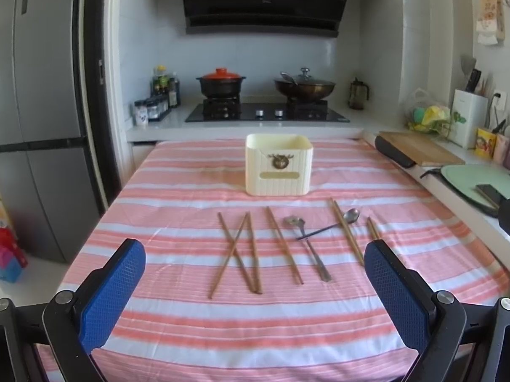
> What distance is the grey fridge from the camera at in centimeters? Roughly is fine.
99 cm
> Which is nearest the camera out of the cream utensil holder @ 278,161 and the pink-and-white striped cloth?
The pink-and-white striped cloth
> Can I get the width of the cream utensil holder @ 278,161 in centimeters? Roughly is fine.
15 cm
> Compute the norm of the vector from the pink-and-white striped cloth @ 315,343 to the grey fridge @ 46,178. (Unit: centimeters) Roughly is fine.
133 cm
